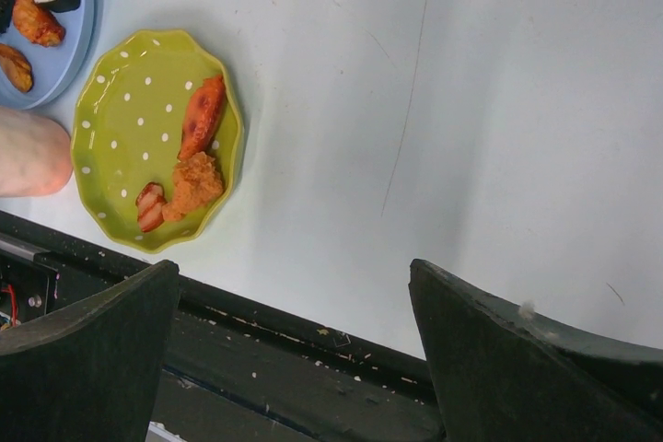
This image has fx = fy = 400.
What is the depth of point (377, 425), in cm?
29.5
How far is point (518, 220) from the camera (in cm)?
25.4
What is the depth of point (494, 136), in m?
0.258
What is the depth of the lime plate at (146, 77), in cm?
34.9
